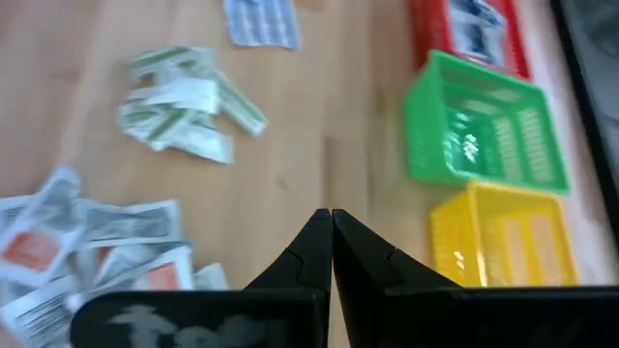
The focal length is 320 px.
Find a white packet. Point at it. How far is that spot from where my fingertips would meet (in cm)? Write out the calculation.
Where the fingertips would meet: pixel (339, 224), depth ≈ 10.9 cm
White packet: pixel (40, 240), depth ≈ 16.8 cm
Ahead = object depth − fingertip depth = 16.8 − 10.9 = 5.9 cm
Right of the fingertips ≈ -15.5 cm
Down from the fingertips ≈ 1.9 cm
Total distance = √(ahead² + right² + down²) = √(5.9² + (-15.5)² + 1.9²) = 16.7 cm
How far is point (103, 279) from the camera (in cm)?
17.0
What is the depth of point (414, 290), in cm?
5.7
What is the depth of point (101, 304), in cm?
3.4
